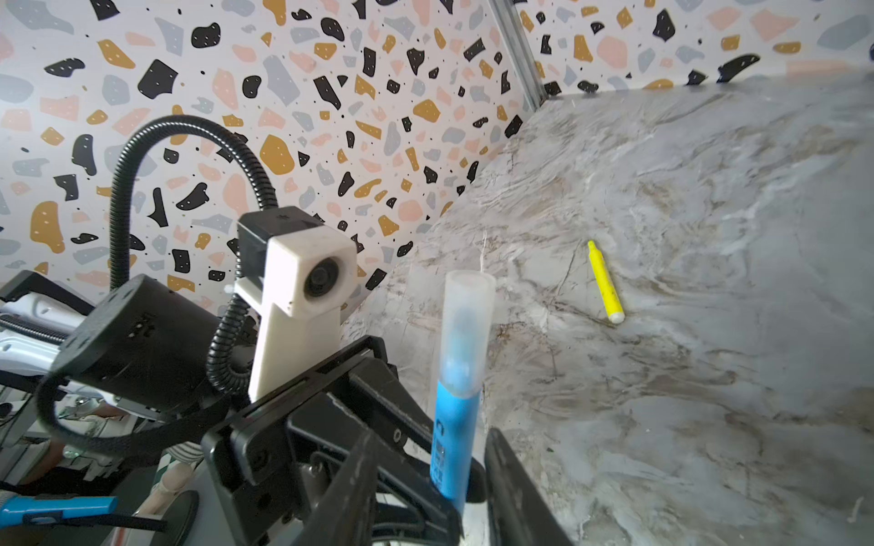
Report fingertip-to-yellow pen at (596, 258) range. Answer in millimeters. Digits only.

370

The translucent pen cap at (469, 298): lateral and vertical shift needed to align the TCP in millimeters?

right by 13 / up by 39

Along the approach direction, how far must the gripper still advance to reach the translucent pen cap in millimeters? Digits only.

17

